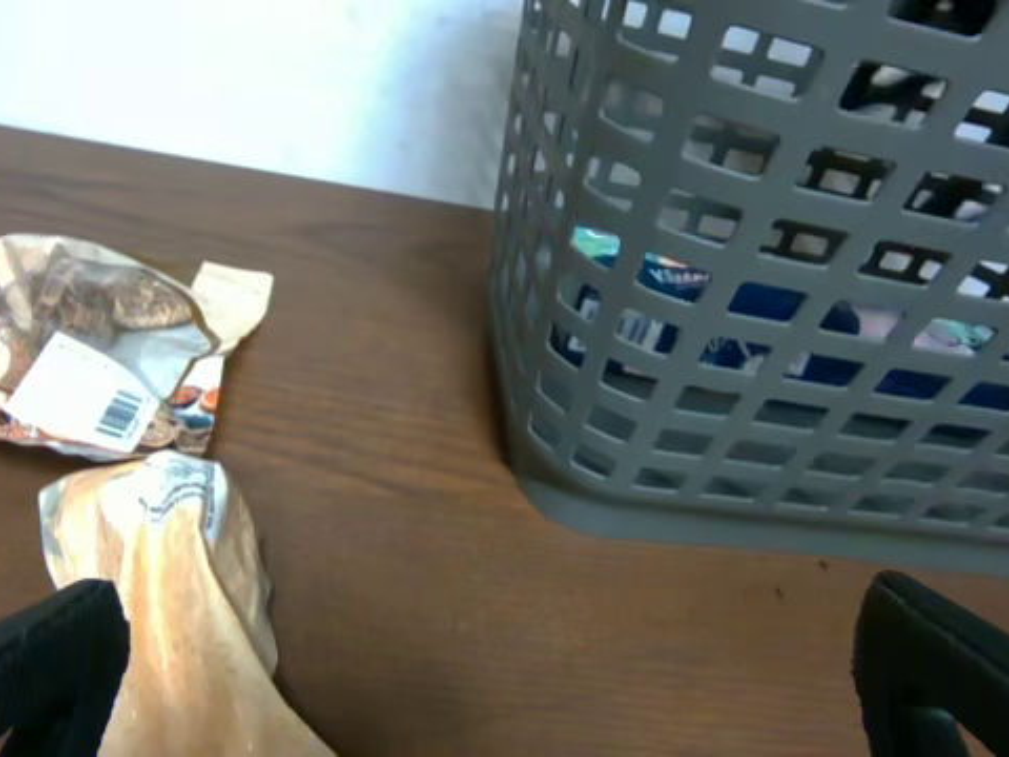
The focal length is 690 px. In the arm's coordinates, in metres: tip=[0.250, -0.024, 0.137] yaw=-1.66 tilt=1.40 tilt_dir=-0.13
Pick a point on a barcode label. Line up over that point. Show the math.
Barcode label: at (80, 398)
Spot straight below the gripper: below the picture
Offset right in the picture ≈ -0.126 m
Offset up in the picture ≈ 0.158 m
Picture right, in the arm's axes = (cos(yaw), sin(yaw)) = (cos(-1.66), sin(-1.66)) = (-0.089, -0.996)
Picture up, in the arm's axes = (-sin(yaw), cos(yaw)) = (0.996, -0.089)
Move = offset right * picture right + offset up * picture up = -0.126 * (-0.089, -0.996) + 0.158 * (0.996, -0.089) = (0.169, 0.111) m
Goal = tip + move = (0.250, -0.024) + (0.169, 0.111) = (0.419, 0.087) m
Length of the move = sqrt(0.169^2 + 0.111^2) = 0.202 m
Lined up before moving (within 0.02 m)? 0.202 >= 0.02, so no
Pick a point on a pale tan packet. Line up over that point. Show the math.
Pale tan packet: at (146, 518)
Spot straight below the gripper: below the picture
Offset right in the picture ≈ -0.077 m
Offset up in the picture ≈ 0.094 m
Picture right, in the arm's axes = (cos(yaw), sin(yaw)) = (cos(-1.66), sin(-1.66)) = (-0.089, -0.996)
Picture up, in the arm's axes = (-sin(yaw), cos(yaw)) = (0.996, -0.089)
Move = offset right * picture right + offset up * picture up = -0.077 * (-0.089, -0.996) + 0.094 * (0.996, -0.089) = (0.100, 0.068) m
Goal = tip + move = (0.250, -0.024) + (0.100, 0.068) = (0.350, 0.044) m
Length of the move = sqrt(0.100^2 + 0.068^2) = 0.121 m
Lined up before moving (within 0.02 m)? 0.121 >= 0.02, so no
